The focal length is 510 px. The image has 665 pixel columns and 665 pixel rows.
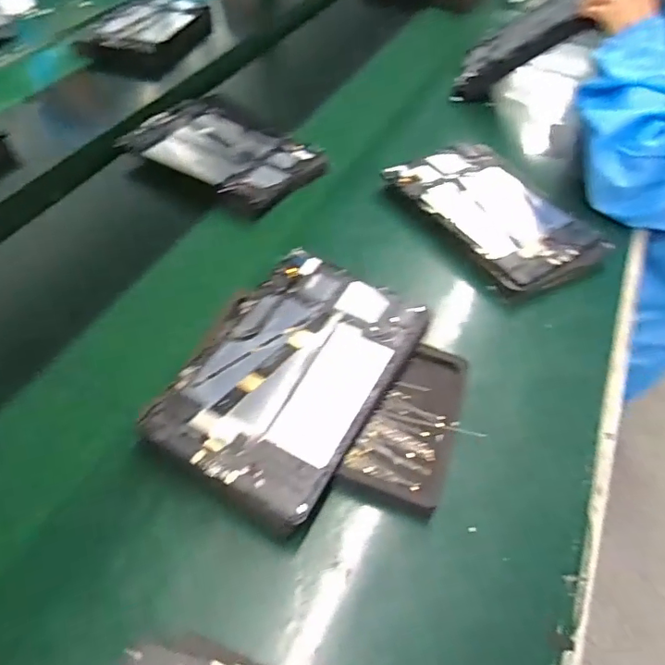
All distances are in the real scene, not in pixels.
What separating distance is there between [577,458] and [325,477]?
0.789 feet

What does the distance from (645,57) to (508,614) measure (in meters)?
0.68

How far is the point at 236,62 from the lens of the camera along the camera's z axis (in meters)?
0.89

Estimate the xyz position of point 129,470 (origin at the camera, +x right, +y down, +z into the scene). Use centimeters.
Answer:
(-16.9, 11.4, 42.3)

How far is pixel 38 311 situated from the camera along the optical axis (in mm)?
707

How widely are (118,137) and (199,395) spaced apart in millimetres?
457

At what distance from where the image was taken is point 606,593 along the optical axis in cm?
108.7

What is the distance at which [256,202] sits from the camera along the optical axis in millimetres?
632

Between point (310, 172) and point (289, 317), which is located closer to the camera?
point (289, 317)

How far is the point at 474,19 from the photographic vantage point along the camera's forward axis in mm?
1102

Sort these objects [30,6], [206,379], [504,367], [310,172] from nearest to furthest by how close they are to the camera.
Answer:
[206,379], [504,367], [310,172], [30,6]

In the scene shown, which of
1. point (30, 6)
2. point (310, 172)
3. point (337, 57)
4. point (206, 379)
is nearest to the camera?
point (206, 379)

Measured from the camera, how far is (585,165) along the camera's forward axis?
67.1 centimetres

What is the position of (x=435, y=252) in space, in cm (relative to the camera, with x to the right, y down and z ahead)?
(12.1, -9.5, 60.8)

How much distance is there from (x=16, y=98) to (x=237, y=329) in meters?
0.87

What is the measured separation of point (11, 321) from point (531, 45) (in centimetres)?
85.6

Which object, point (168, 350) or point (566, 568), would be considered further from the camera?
point (168, 350)

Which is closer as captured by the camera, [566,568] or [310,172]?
[566,568]

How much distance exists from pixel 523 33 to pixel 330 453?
31.44 inches

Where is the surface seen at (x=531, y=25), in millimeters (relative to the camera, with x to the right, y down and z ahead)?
(325, -502, 848)

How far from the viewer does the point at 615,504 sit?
47.57 inches

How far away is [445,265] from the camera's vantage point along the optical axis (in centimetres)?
60.4

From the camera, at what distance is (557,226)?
2.041 feet
